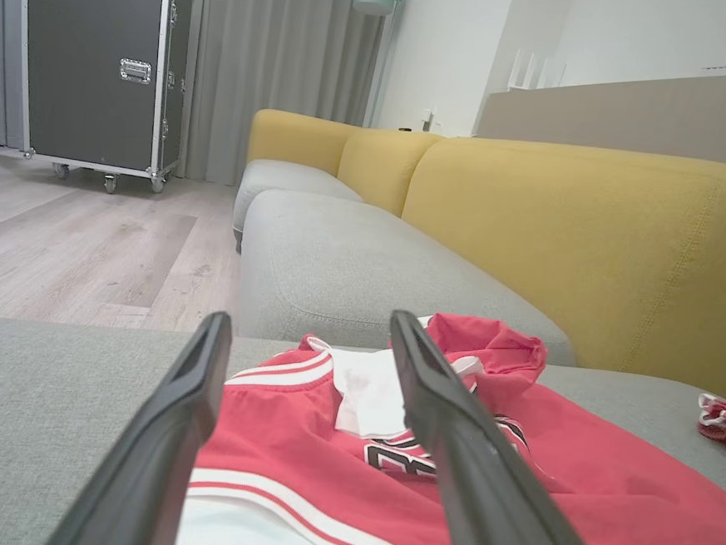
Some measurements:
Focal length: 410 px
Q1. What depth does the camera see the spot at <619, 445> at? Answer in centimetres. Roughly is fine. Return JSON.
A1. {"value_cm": 33}

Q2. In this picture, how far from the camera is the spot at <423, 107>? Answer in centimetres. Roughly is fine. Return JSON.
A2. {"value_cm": 242}

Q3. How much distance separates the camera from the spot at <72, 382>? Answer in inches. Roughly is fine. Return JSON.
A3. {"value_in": 10}

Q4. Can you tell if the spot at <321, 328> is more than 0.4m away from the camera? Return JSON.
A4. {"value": true}

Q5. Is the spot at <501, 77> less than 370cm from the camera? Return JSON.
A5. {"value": true}

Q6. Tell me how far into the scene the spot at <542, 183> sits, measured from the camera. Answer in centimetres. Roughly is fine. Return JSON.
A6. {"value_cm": 99}

